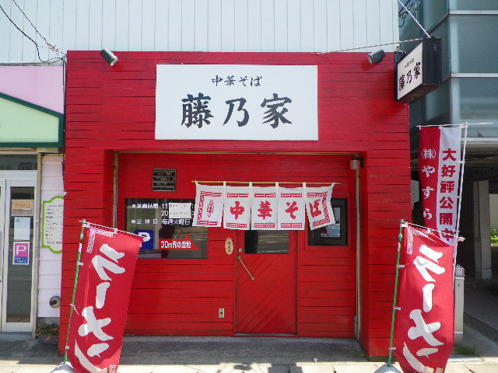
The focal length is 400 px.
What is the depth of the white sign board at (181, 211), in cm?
507.1
